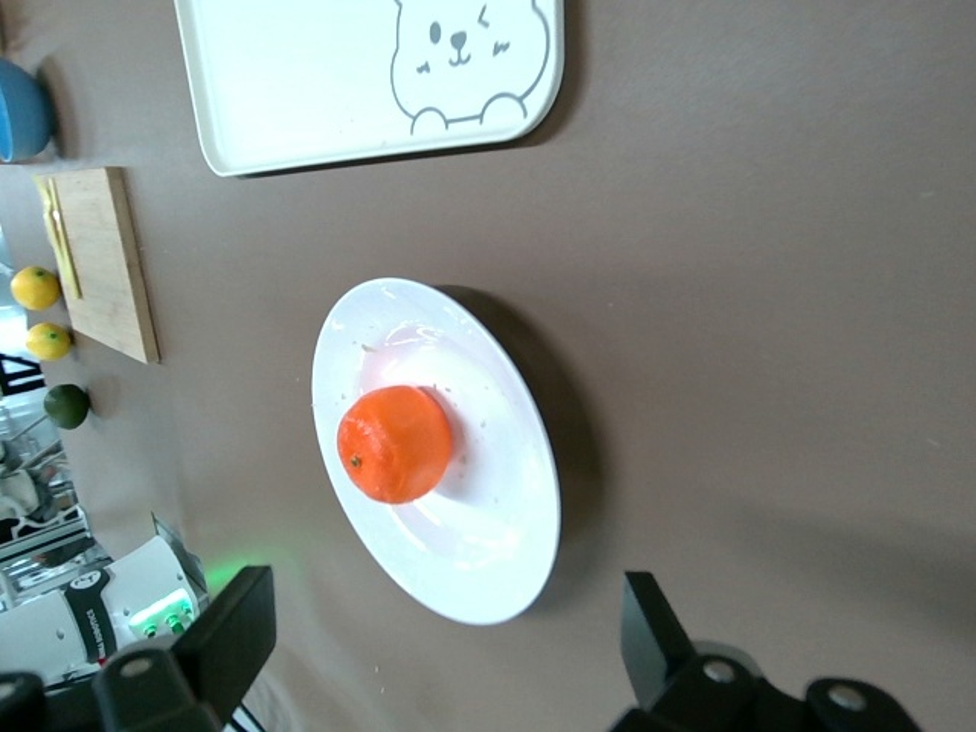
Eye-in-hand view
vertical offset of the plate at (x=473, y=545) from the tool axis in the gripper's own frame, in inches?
Down 3.3 inches.
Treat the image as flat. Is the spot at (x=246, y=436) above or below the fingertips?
Above.
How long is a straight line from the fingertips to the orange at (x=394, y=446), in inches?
7.5 inches.
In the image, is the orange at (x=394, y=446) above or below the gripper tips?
Above.
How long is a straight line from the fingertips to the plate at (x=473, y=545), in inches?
9.2 inches.
